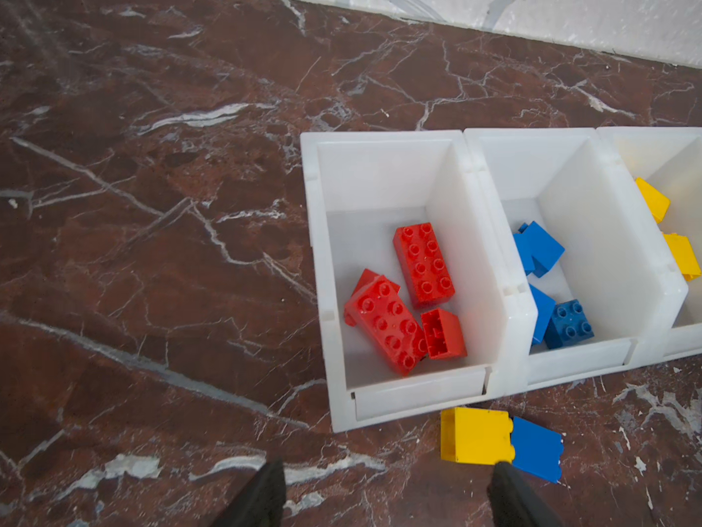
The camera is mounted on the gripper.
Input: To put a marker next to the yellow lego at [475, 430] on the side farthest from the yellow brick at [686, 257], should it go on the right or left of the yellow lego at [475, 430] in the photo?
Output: Left
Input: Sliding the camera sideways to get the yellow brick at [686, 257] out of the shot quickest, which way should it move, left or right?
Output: Left
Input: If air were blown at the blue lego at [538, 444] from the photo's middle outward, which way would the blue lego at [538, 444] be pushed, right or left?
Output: Right
